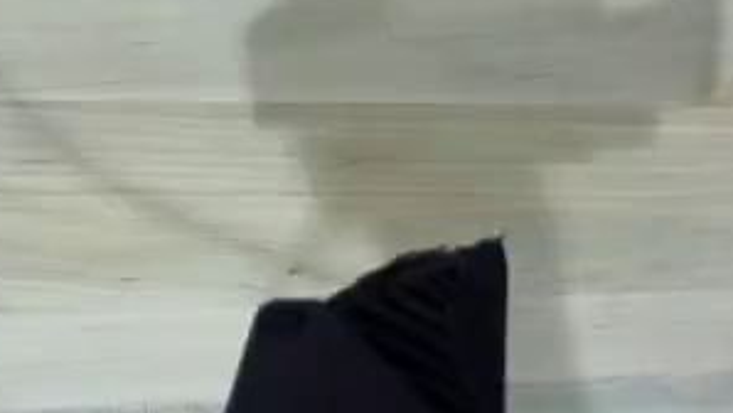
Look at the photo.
what's the real distance the spot at pixel <463, 33> to the spot at pixel <571, 161>
I need it in cm. Reply in plain English. Roughly 7.5 centimetres.
What's the depth of the spot at pixel <8, 180> in this frame? I need it in cm. Reply in plain English. The camera is 38.1 centimetres from the spot at pixel <8, 180>.
I want to know how far the spot at pixel <266, 84> is from the camera. I need it in cm. Reply in plain English. Approximately 37.1 centimetres.
Report the depth value at the spot at pixel <571, 161>. I need it in cm. Reply in plain English. Depth: 38.7 centimetres.
i need the depth for the spot at pixel <463, 33>
I need it in cm. Reply in plain English. Roughly 36.6 centimetres.
Tell me the distance between the camera and the spot at pixel <173, 261>. I need it in cm. Reply in plain English. Maybe 39.7 centimetres.
